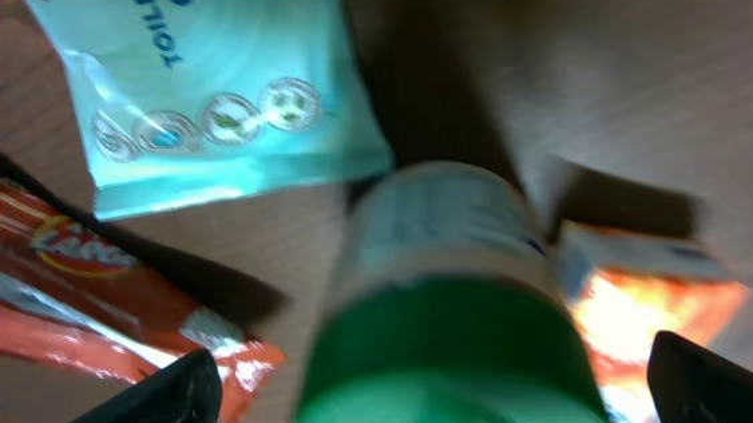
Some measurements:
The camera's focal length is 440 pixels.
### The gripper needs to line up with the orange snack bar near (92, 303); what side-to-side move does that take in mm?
left: 110

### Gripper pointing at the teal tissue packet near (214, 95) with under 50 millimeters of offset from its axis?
no

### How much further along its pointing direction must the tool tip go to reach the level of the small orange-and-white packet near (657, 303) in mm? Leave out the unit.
37

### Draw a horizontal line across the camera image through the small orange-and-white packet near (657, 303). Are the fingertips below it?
yes

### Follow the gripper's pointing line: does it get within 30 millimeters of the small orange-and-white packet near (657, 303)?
no

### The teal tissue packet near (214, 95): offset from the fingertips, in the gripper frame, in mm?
left: 51, up: 55 and forward: 35

